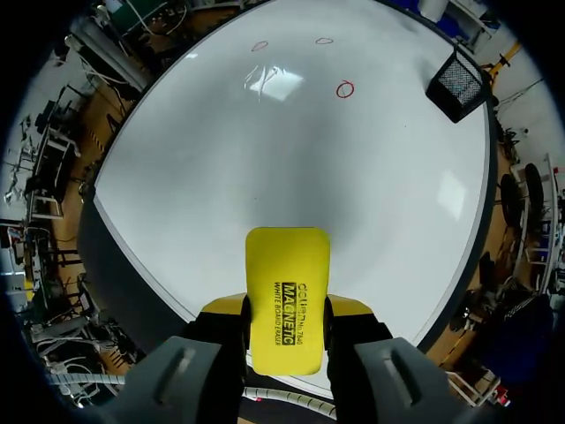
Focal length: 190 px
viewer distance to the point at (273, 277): 3.7 in
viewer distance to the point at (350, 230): 7.0 in
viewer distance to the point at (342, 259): 7.0 in
